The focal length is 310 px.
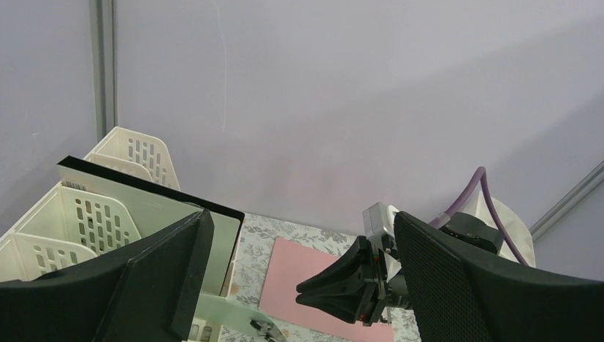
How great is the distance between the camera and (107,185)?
1.319 feet

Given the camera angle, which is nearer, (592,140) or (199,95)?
(199,95)

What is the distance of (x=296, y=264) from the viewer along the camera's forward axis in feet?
2.521

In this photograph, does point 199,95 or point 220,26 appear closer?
point 220,26

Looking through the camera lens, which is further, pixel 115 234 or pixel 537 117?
pixel 537 117

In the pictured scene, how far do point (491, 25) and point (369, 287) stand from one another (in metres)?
0.552

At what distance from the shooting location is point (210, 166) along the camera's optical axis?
0.760m

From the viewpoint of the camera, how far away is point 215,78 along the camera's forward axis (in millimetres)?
628

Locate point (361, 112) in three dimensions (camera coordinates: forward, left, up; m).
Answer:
(0.688, -0.130, 0.127)

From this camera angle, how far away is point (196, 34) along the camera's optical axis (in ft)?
1.896

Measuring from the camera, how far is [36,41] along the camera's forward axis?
0.416 meters

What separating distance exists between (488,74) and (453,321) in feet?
2.299

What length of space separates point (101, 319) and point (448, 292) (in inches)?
3.55

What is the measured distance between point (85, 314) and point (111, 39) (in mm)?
639

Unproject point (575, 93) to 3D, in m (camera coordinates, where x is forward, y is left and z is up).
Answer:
(0.681, -0.606, 0.172)

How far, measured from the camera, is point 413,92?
2.179ft

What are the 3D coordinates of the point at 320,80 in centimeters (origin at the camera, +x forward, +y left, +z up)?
(63.9, -3.9, 18.3)

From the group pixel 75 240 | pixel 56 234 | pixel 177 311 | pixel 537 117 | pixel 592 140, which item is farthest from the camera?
pixel 592 140

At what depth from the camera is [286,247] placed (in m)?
0.800

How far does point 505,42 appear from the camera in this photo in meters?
0.609

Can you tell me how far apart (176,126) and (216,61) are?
0.179m

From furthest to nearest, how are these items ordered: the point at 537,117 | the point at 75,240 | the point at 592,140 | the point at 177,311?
the point at 592,140 > the point at 537,117 > the point at 75,240 > the point at 177,311

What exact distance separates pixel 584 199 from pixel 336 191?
2.263 feet
